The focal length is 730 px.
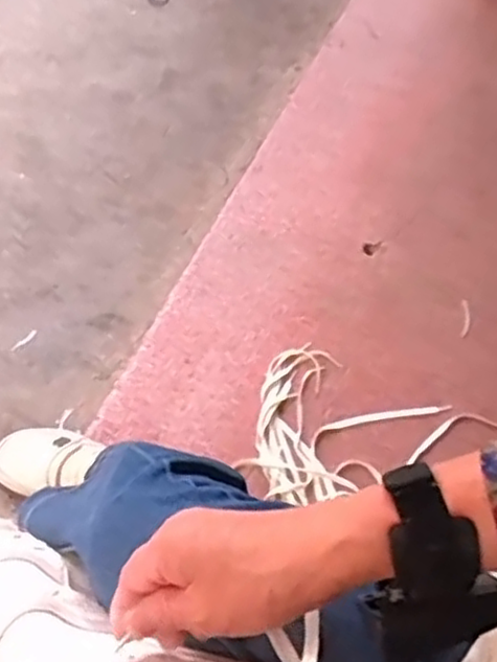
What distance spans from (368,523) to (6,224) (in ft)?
2.94

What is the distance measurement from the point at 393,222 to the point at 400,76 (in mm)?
285

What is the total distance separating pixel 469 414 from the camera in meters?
0.96

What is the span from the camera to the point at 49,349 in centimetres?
96.9

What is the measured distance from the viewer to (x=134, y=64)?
1.24 metres

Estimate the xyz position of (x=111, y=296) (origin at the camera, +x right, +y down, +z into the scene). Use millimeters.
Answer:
(-195, -49, 1029)

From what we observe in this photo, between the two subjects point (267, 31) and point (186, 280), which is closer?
point (186, 280)

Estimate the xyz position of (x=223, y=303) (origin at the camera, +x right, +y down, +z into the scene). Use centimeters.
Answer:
(-3.5, -3.8, 100.6)

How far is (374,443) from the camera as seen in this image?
930 millimetres

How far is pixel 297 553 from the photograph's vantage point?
318mm

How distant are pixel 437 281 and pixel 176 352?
386mm

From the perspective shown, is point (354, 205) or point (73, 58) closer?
point (354, 205)

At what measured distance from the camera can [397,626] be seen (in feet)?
1.10

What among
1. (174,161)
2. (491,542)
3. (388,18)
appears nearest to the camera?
(491,542)

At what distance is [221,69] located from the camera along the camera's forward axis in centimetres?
124.6

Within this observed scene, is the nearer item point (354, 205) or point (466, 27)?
point (354, 205)

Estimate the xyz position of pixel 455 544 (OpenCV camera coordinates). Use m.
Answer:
(0.087, 0.090, 0.310)

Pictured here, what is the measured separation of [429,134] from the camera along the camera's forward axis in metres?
1.16

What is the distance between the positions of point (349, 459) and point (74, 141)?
66.7 cm

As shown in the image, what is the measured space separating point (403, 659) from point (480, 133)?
987 millimetres

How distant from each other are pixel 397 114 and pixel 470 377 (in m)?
0.45

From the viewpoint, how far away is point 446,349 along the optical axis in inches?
39.54

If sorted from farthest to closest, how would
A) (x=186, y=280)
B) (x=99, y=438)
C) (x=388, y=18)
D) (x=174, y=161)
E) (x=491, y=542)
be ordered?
(x=388, y=18), (x=174, y=161), (x=186, y=280), (x=99, y=438), (x=491, y=542)
